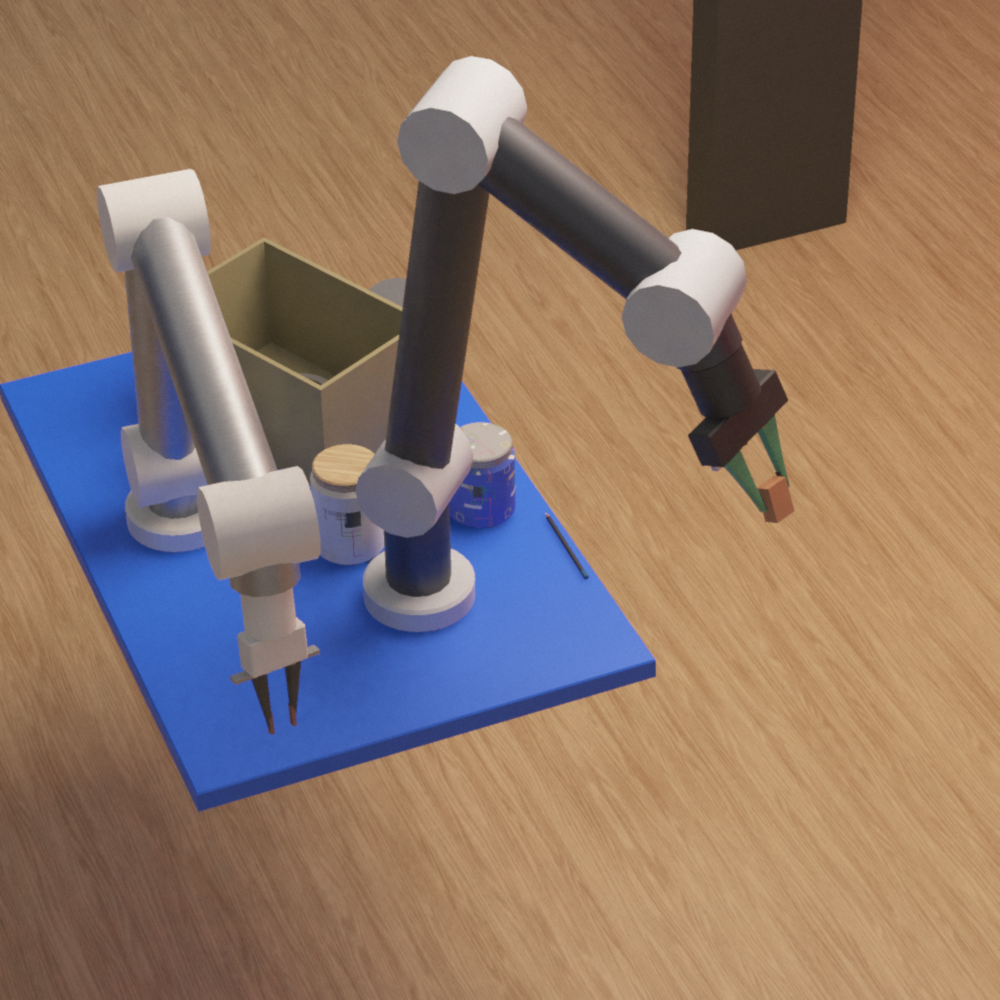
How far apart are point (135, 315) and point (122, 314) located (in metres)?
1.91

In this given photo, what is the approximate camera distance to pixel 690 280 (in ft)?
10.27

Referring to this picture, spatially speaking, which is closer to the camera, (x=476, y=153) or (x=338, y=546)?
(x=476, y=153)

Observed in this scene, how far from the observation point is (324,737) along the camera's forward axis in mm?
3428

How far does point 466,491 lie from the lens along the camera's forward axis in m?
3.69

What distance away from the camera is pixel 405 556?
353.4 cm

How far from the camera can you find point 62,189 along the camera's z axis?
570.8 centimetres

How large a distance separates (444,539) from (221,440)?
1.418 feet

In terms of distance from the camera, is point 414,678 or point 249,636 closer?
point 249,636

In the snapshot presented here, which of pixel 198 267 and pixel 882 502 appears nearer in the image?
pixel 198 267

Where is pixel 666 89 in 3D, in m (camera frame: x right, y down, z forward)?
(0.340, -0.839, 5.976)

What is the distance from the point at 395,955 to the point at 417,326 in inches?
46.31

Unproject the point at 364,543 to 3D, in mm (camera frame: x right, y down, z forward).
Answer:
(-169, 54, 3652)

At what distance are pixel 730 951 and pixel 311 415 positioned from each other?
102.1cm

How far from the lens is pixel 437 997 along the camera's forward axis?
4069mm

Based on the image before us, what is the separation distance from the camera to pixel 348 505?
360.7 centimetres

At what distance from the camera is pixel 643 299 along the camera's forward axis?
3.14 m
